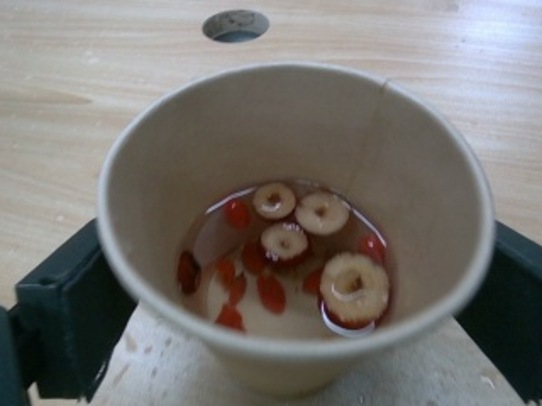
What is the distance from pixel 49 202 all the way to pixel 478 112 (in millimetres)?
230

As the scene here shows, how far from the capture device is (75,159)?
190 mm

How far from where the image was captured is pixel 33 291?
0.059 m

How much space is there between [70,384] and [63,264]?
0.022m

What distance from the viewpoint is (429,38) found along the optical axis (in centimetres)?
25.6

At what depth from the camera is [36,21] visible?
0.286m

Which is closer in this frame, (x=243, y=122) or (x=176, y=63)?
(x=243, y=122)

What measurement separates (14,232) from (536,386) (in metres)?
0.191

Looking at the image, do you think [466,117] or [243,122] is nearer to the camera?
[243,122]

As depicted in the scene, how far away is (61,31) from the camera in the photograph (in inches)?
10.82

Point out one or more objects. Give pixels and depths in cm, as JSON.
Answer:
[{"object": "paper cup", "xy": [292, 220], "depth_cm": 12.2}]

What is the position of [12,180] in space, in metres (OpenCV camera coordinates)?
(-0.132, -0.012, 0.182)

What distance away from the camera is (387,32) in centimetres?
26.1

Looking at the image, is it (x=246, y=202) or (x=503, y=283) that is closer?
(x=503, y=283)

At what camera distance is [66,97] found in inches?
8.80

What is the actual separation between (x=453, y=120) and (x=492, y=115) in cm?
2.3

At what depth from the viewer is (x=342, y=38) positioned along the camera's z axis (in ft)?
0.848

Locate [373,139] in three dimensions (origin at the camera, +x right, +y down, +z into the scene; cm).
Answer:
(2.8, -1.7, 10.1)
